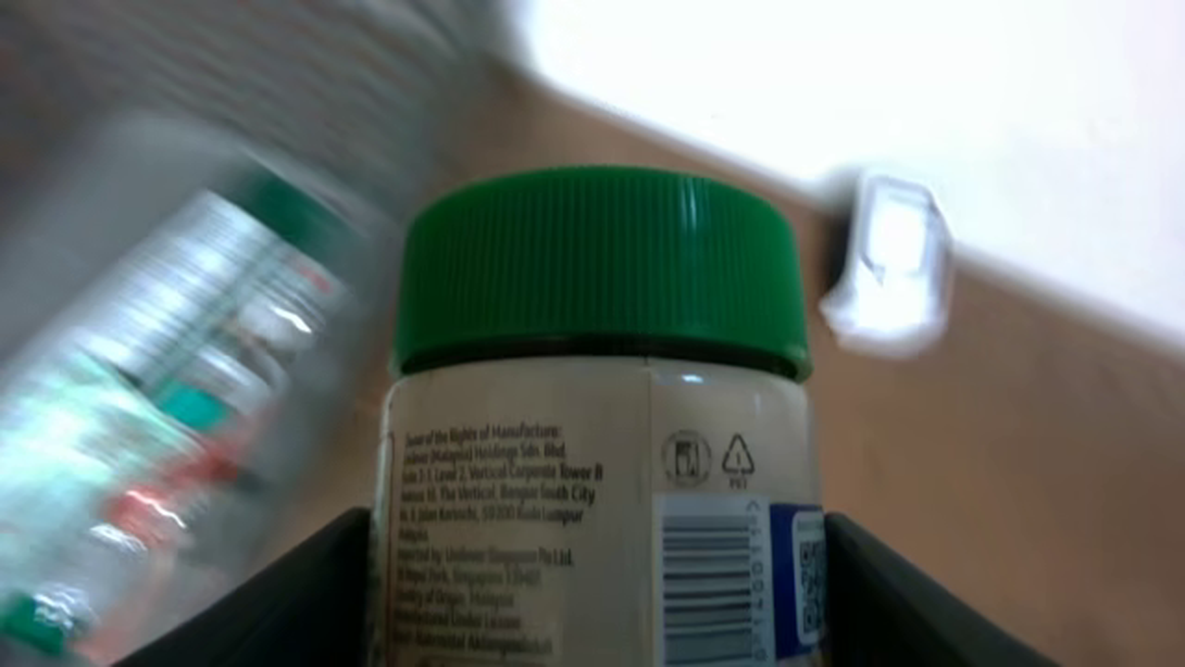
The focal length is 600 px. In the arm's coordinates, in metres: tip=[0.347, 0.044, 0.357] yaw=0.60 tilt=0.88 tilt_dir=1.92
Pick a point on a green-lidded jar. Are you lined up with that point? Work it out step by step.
Green-lidded jar: at (598, 506)
Spot straight below the gripper: (591, 546)
Gap right in the image ≈ -0.008 m
Gap up in the image ≈ 0.003 m
Image right, in the arm's axes = (cos(yaw), sin(yaw)) = (cos(0.60), sin(0.60)) = (0.825, 0.565)
Image up, in the arm's axes = (-sin(yaw), cos(yaw)) = (-0.565, 0.825)
Move = gap right * image right + gap up * image up = -0.008 * (0.825, 0.565) + 0.003 * (-0.565, 0.825) = (-0.008, -0.002) m
New position = tip + move = (0.347, 0.044) + (-0.008, -0.002) = (0.339, 0.042) m
Distance to move = sqrt((-0.008)^2 + (-0.002)^2) = 0.008 m
Lined up (within 0.02 m)? 0.008 < 0.02, so yes
